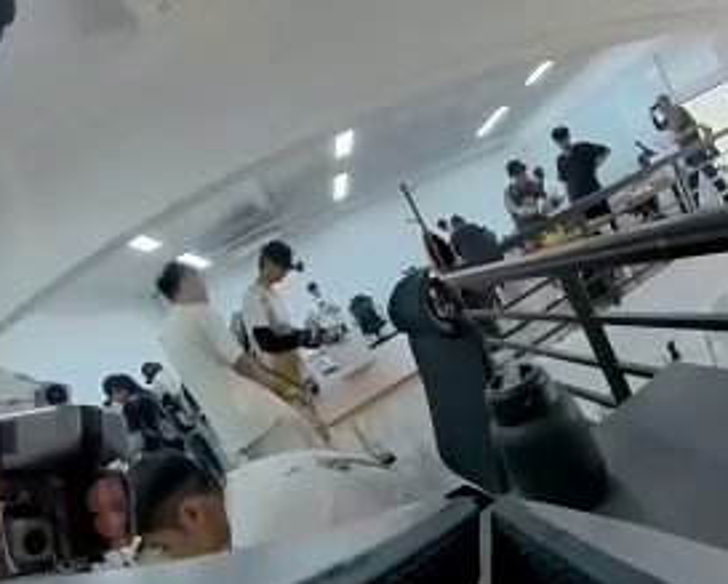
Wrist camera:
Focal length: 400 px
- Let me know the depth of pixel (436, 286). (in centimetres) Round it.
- Roughly 96 centimetres.
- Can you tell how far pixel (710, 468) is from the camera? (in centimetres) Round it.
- Looks like 36 centimetres.
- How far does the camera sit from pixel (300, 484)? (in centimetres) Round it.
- Looks like 82 centimetres.
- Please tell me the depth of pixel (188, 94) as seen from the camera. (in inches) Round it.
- About 96 inches from the camera.
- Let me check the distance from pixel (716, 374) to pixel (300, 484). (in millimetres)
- Just about 835 millimetres.
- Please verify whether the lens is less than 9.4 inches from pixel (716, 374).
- No
